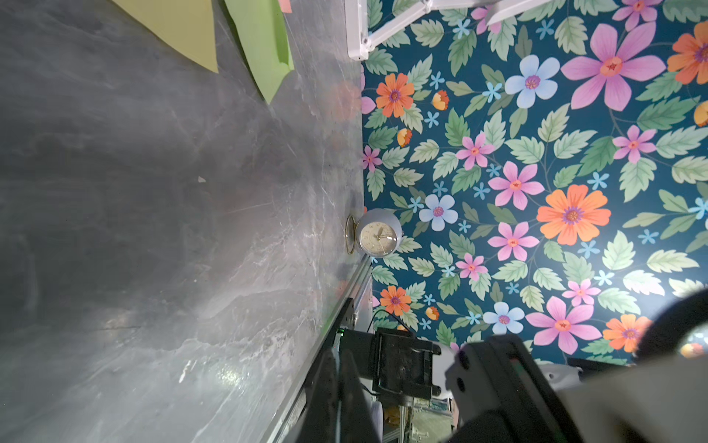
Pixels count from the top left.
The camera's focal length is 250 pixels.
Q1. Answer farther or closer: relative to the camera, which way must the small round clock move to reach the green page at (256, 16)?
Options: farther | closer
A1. closer

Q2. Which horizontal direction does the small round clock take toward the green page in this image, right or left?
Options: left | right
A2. left

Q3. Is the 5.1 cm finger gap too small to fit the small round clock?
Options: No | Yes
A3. Yes

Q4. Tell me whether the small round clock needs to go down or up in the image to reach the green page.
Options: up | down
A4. up

